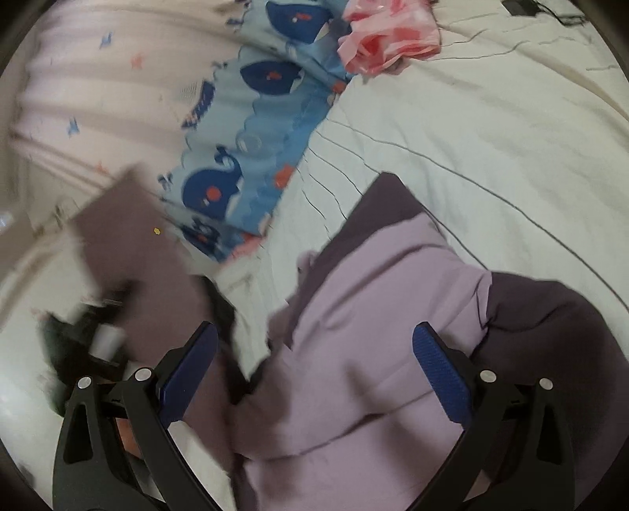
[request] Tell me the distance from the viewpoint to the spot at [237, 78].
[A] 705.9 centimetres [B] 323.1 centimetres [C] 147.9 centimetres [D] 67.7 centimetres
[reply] D
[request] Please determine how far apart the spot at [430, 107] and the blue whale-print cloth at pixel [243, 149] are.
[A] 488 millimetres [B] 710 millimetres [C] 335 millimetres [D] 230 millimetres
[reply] B
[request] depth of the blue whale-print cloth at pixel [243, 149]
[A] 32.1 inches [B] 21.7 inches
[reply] A
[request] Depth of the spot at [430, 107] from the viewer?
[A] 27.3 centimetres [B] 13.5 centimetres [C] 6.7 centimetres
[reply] A
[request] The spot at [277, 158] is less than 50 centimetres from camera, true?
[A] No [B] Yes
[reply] A
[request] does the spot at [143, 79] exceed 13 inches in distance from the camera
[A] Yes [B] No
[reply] A
